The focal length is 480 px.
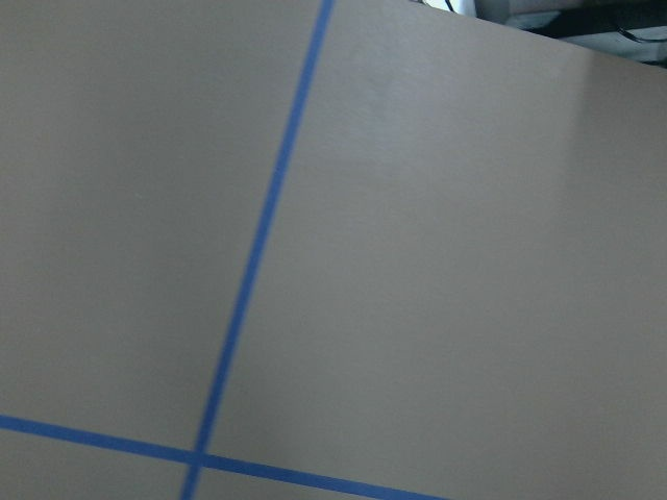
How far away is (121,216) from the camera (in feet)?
1.23

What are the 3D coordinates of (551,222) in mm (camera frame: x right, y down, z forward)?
(186, -22, 409)

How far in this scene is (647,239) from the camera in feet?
1.37

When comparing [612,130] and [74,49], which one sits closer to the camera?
[74,49]

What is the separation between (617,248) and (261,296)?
0.31 m

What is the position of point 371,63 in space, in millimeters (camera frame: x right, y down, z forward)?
(32, -156, 403)

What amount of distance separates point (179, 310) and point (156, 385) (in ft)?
0.20

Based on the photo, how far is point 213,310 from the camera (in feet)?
1.24

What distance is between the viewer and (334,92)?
1.309 ft

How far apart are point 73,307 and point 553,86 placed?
0.43 m

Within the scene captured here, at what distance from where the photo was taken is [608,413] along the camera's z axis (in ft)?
1.33

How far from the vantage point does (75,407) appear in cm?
36.5

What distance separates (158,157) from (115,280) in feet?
0.34

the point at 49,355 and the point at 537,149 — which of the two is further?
the point at 537,149

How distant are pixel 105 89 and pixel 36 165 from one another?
8.0cm

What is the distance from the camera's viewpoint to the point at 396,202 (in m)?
0.40

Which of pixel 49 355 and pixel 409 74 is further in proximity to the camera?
pixel 409 74

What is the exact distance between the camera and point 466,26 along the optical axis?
1.355 feet

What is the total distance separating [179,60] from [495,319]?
0.34 meters

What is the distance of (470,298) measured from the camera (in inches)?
15.71

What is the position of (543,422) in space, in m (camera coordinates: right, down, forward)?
(0.175, 0.145, 0.400)
